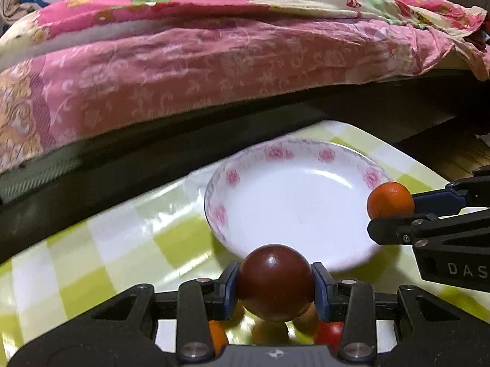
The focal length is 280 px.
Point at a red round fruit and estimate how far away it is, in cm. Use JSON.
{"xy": [274, 279], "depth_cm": 12.3}
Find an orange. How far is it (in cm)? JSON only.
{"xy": [390, 199], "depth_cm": 17.1}
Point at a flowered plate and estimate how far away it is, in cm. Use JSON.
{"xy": [297, 194], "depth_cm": 29.0}
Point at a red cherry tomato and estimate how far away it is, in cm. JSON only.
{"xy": [324, 331], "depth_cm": 16.0}
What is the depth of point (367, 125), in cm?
49.4
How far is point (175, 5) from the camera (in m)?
0.255
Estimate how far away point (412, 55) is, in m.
0.463
